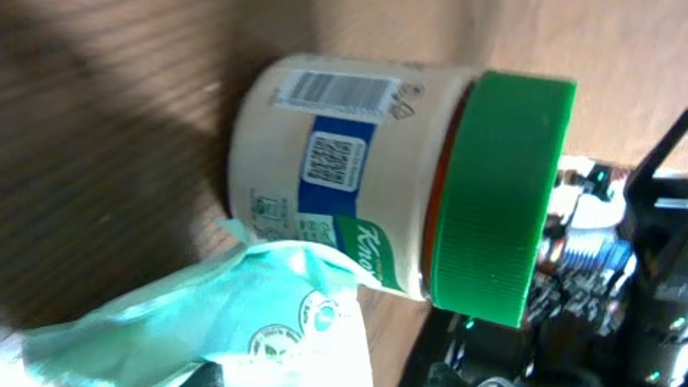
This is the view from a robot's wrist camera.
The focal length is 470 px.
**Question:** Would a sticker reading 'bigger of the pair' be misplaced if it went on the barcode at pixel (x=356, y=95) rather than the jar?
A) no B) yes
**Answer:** B

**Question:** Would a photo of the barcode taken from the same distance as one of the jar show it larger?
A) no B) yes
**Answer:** A

